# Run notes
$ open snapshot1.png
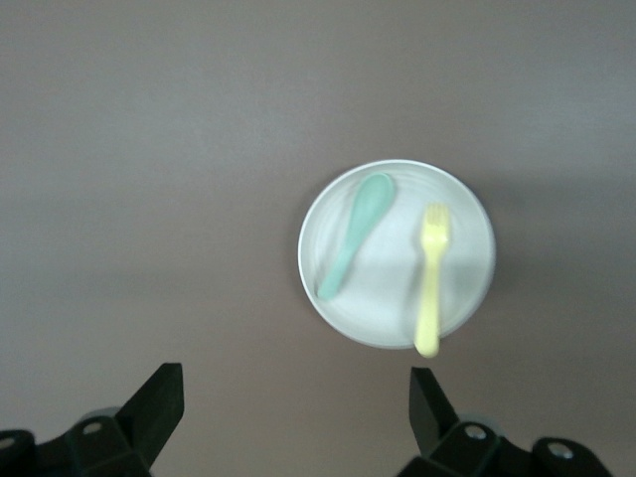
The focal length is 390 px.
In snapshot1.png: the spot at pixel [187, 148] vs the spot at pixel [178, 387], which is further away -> The spot at pixel [187, 148] is the farther one.
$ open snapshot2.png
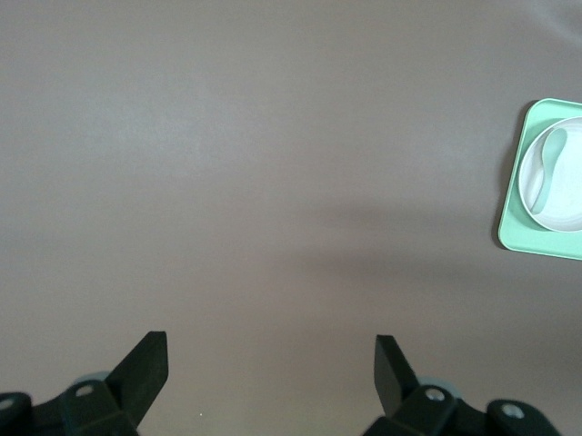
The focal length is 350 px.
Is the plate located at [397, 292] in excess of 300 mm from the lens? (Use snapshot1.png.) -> Yes
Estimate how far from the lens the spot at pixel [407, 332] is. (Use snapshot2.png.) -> Its depth is about 651 mm.
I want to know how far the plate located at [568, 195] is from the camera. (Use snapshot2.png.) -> Somewhere near 625 mm.
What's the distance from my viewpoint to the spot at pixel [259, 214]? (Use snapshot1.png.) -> Somewhere near 422 mm.
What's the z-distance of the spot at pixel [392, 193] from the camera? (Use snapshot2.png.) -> The camera is 614 mm from the spot at pixel [392, 193].
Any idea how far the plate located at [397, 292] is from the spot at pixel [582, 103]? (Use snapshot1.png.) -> Roughly 263 mm in a straight line.
